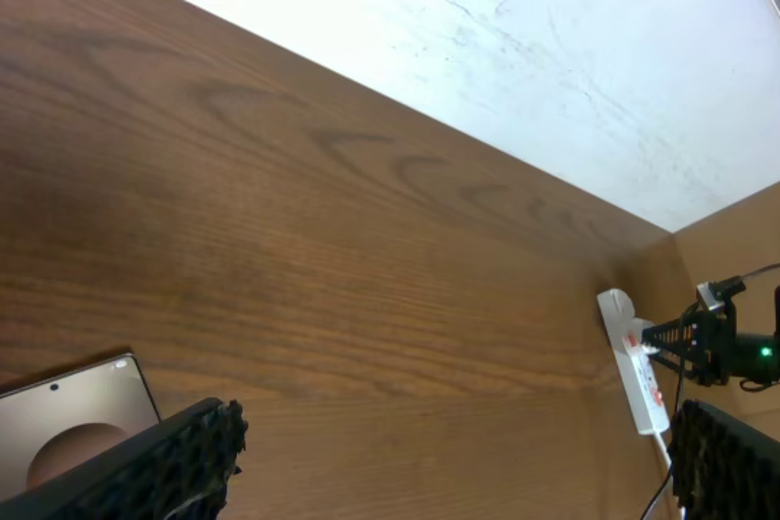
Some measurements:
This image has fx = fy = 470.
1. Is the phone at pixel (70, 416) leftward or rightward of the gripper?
It's left for the phone at pixel (70, 416).
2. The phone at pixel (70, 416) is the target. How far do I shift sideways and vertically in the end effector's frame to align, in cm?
It's 20.2 cm left and 10.8 cm down.
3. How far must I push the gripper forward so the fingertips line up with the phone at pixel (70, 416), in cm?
Estimated 11.1 cm.
